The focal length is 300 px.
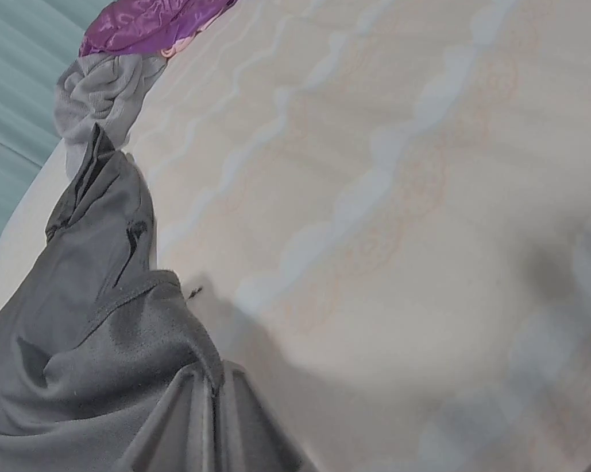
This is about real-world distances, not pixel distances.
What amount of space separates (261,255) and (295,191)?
3.2 centimetres

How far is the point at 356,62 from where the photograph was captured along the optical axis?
0.15m

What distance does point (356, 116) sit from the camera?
0.13 metres

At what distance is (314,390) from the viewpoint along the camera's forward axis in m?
0.09

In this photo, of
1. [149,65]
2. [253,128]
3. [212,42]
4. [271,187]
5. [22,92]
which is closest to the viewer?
[271,187]

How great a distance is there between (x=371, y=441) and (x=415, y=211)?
0.229ft

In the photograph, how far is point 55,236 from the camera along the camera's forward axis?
0.29 metres

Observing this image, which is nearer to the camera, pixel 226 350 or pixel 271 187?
pixel 226 350

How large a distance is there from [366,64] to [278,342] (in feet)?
0.45

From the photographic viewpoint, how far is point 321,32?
18.0 centimetres

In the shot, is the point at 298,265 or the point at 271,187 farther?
the point at 271,187

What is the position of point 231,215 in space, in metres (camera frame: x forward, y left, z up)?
(0.149, 0.032, 0.010)

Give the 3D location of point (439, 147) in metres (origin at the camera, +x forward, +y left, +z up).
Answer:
(0.105, -0.053, 0.030)

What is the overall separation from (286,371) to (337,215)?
59 millimetres

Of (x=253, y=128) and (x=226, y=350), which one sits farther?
(x=253, y=128)

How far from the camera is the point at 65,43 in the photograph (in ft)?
3.24

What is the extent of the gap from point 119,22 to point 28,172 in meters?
1.55

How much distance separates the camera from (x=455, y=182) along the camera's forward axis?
9.7 centimetres

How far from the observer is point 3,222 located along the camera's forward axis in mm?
1310

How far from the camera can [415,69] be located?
12.6 centimetres

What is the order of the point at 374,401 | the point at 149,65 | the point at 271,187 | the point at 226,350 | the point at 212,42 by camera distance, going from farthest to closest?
the point at 149,65 > the point at 212,42 > the point at 271,187 > the point at 226,350 > the point at 374,401

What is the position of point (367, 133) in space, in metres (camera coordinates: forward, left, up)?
(0.125, -0.032, 0.042)

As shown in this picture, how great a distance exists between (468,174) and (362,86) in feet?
0.24
